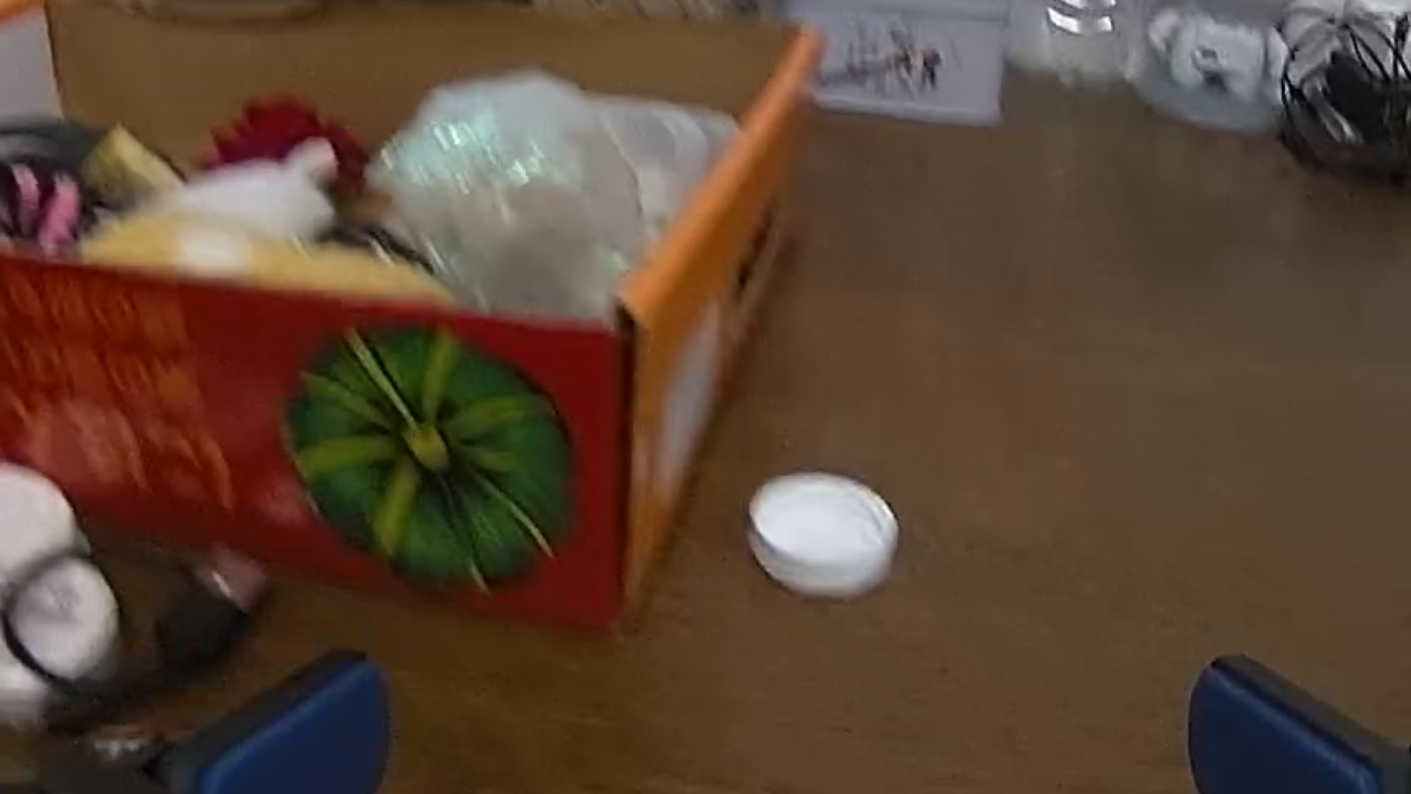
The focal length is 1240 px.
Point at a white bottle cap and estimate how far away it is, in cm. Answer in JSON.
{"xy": [823, 534], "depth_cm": 25.6}
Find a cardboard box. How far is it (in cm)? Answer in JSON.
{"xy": [150, 392], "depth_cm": 22.1}
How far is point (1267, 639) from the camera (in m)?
0.249
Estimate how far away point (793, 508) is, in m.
0.263
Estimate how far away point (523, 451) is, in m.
0.213
